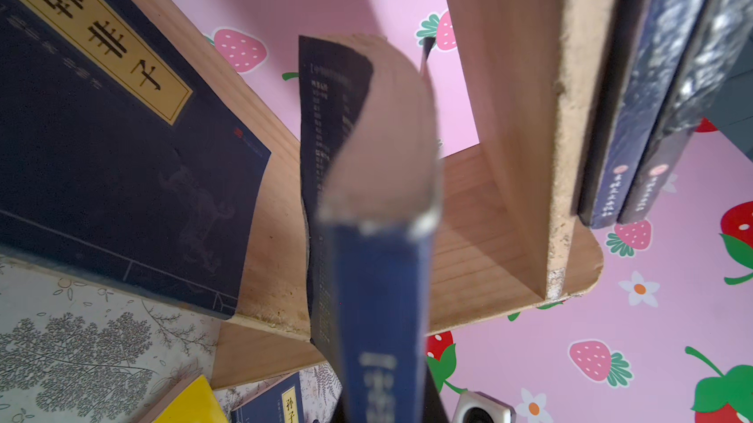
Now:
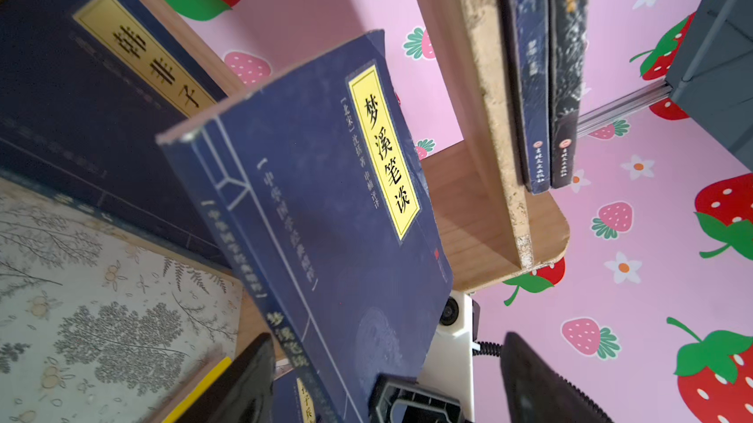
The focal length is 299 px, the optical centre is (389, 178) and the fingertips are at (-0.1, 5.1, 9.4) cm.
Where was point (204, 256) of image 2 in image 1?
[151, 289]
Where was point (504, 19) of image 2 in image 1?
out of view
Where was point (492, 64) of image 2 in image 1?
[587, 47]
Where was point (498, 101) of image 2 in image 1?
[578, 105]
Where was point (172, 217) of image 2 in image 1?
[105, 240]
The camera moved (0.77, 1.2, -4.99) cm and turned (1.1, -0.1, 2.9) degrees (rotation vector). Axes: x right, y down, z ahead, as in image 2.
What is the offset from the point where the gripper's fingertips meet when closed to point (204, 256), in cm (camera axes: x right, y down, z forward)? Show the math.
Match in image 1: (151, 289)
Lens distortion: small
Without the rotation = (151, 289) rotated by (-1.1, 0.1, -2.9) degrees = (156, 307)
Disparity in y = 307 - 256 = 51 px
Pixels from centre = 307 - 178 = 129 px
Depth = (focal length · move down - pixels from centre · move ahead) / disparity = (299 · 1.2 - 129 · (-4.99)) / 51 = (358.8 - (-643.71)) / 51 = 1002.51 / 51 = 19.7 cm
Right of the camera ≈ -12.2 cm
Down from the camera ≈ 4.7 cm
From the fingertips = (right, down, depth) - fingertips = (-12.2, 4.7, 19.7) - (-0.1, 5.1, 9.4) = (-12.1, -0.4, 10.3) cm
Would the fingertips close on that exact spot? no
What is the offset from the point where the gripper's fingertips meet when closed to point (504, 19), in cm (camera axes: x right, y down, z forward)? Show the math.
Match in image 1: out of view, so can't triangulate
Depth by eye ≈ 11.9 cm
Right of the camera ≈ 4.6 cm
Down from the camera ≈ -5.9 cm
From the fingertips = (right, down, depth) - fingertips = (4.6, -5.9, 11.9) - (-0.1, 5.1, 9.4) = (4.7, -11.0, 2.5) cm
Would the fingertips close on that exact spot? no
